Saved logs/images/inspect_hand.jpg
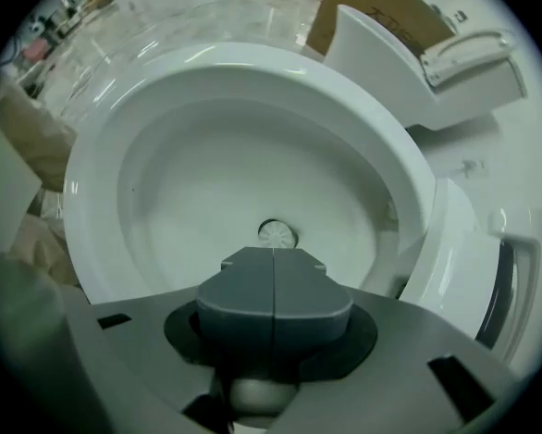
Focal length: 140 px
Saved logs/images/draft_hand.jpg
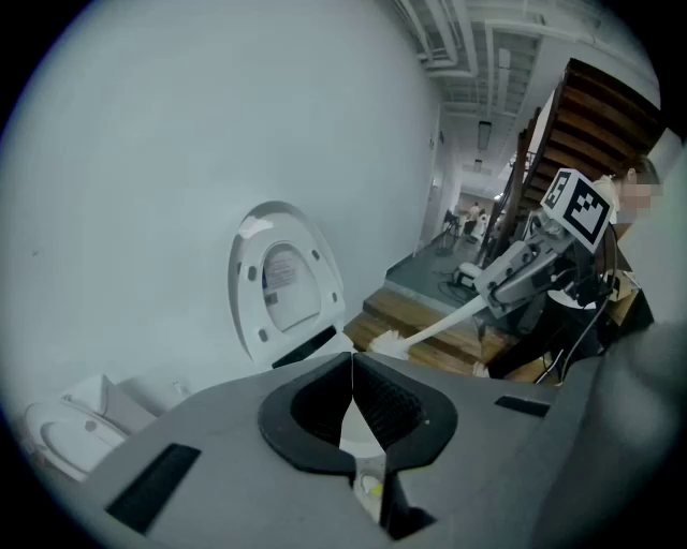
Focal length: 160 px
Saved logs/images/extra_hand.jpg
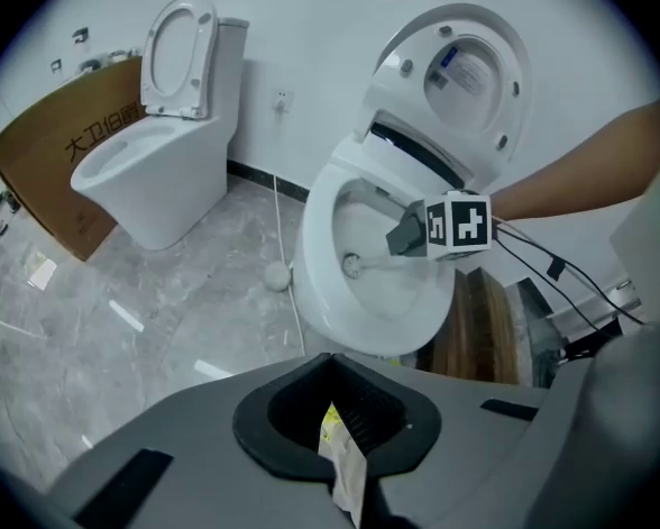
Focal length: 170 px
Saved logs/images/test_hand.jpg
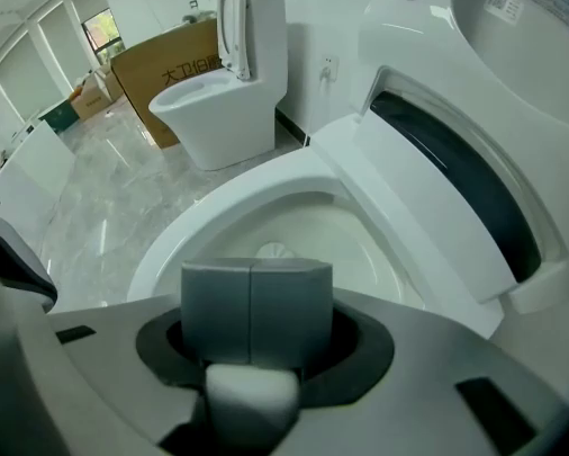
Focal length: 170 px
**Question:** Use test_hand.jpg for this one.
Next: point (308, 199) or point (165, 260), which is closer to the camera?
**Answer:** point (165, 260)

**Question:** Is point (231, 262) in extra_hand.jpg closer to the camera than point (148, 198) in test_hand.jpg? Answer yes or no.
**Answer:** yes

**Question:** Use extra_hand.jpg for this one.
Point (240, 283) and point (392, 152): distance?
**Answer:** 628 mm

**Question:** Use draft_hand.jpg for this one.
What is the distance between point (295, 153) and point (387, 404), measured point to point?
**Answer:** 701 mm

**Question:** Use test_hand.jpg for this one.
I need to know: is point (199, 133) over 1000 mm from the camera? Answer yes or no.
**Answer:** no

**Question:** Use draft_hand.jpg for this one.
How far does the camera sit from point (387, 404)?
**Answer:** 72 mm

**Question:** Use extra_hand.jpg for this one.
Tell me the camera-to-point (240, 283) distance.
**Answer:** 574 mm

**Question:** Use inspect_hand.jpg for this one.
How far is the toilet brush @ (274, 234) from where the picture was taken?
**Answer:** 322 mm

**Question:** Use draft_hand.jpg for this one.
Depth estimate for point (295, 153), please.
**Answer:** 503 mm

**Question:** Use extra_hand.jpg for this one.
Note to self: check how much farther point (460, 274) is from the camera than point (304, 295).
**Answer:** 651 mm

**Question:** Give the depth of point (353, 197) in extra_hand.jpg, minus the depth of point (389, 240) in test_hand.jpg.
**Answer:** 272 mm

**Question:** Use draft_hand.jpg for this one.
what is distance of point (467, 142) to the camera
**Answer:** 2372 mm

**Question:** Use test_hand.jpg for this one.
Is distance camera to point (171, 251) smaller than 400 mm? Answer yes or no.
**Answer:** yes

